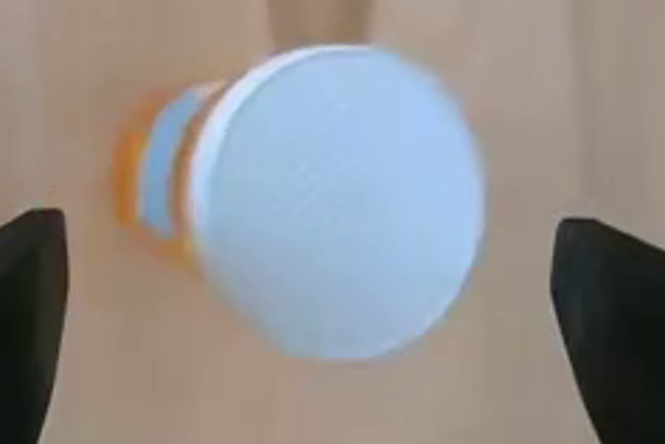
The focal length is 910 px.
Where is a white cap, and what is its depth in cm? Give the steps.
Pixel: (335, 195)
Endpoints: (336, 46), (336, 358)
Span in the image = 358 − 46 = 312 px
Physical span ≈ 4.5 cm
Depth = focal length × physical span ÷ span in the image = 910 × 4.5 ÷ 312 = 13.1 cm
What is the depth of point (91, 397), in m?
0.18
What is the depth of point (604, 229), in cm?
10.3
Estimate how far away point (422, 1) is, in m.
0.21
